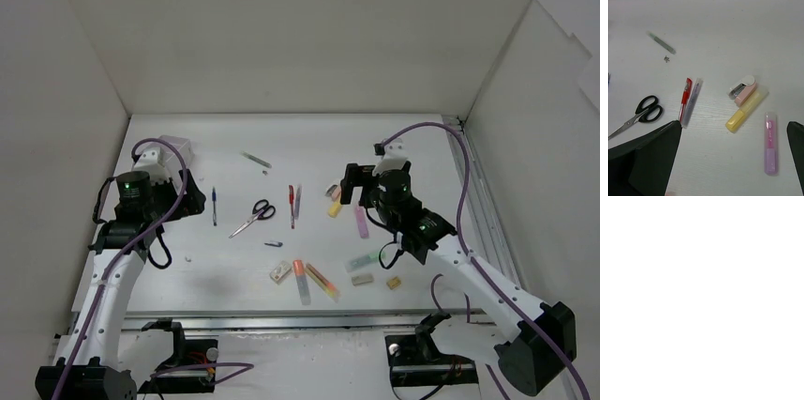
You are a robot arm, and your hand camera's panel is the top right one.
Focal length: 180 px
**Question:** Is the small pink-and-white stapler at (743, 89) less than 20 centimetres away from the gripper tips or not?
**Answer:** nope

